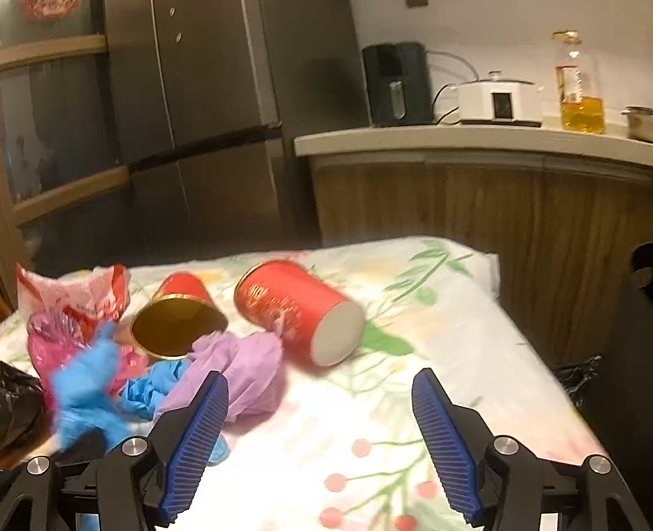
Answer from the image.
### Which has the larger distance to the camera, the spot at pixel x=37, y=228 or the spot at pixel x=61, y=427?
spot at pixel x=37, y=228

### Tell me how far into the scene the spot at pixel x=468, y=307 sits, measured from the camera. Report lengths in centimetres.
32.6

### Could you estimate how far the spot at pixel x=135, y=98 is from the camera, in centimetres?
98.3

### Judging by depth only, is the spot at pixel x=345, y=361 nearer to the viewer than the spot at pixel x=74, y=257?
yes

### Estimate the camera's range to the spot at pixel x=46, y=115. Report lengths in centimetres.
88.6

